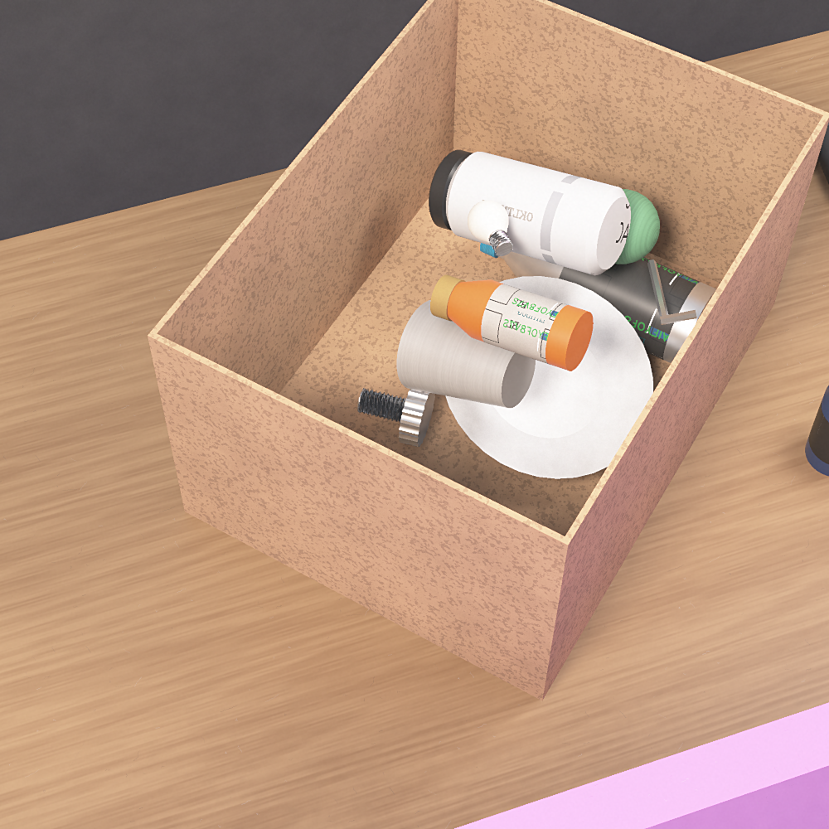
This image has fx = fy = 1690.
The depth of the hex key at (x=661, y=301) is 1.3 m.
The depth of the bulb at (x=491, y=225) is 1.2 m.
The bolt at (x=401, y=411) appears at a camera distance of 1.3 m.
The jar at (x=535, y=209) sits 1.2 m from the camera.
